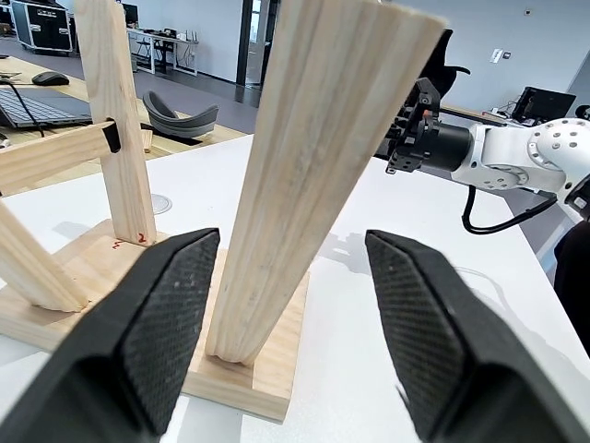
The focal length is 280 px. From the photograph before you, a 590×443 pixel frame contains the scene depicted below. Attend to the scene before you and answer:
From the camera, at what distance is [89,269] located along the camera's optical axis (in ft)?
0.745

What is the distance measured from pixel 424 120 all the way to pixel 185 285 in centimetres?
30.7

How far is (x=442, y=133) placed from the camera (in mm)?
298

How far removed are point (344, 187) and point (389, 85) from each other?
0.033 metres

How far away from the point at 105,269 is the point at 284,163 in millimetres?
216

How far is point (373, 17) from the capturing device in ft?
0.219

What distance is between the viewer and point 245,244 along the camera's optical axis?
12.0 centimetres

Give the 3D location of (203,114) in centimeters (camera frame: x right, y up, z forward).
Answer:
(-21.3, 27.0, 66.6)

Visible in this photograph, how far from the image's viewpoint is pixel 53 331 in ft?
0.634

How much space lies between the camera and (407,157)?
1.022 feet

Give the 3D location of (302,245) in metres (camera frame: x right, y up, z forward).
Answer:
(0.004, -0.007, 0.113)

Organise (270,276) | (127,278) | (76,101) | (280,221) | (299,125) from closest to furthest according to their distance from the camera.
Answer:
(127,278)
(299,125)
(280,221)
(270,276)
(76,101)

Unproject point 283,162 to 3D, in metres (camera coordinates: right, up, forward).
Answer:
(-0.003, 0.022, 0.093)

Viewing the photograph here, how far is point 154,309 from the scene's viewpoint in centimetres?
6.0

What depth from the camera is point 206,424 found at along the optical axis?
18.7 cm

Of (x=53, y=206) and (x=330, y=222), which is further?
(x=53, y=206)

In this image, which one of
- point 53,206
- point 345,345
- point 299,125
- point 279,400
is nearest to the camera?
point 299,125

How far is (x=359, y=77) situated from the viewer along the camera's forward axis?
7.5cm

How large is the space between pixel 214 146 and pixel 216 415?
0.591 m

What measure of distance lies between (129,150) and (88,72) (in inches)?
2.31

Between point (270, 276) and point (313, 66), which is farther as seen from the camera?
point (270, 276)

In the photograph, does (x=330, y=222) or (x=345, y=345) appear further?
(x=345, y=345)

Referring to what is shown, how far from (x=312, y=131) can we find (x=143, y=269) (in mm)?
60
